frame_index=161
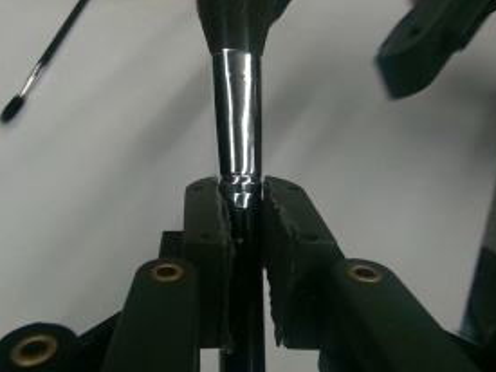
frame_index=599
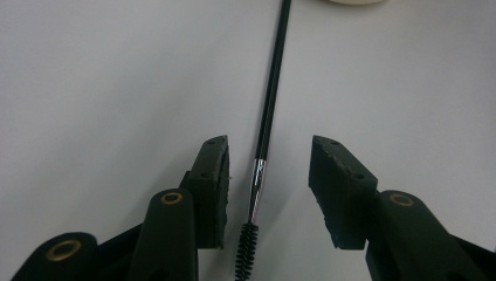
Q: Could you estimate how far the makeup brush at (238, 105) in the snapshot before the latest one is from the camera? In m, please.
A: 0.095 meters
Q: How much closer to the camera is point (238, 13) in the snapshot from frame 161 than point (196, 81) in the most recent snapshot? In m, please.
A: 0.042 meters
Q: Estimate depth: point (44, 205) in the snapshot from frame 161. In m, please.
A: 0.219 meters
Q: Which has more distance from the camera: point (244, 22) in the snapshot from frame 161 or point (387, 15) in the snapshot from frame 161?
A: point (387, 15) in the snapshot from frame 161
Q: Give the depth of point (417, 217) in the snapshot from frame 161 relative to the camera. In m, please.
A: 0.255 meters
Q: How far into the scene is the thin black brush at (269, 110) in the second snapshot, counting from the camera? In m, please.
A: 0.135 meters
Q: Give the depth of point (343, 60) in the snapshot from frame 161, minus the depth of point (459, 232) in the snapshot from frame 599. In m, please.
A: 0.194 meters
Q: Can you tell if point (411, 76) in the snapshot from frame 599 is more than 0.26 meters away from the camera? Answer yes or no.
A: no
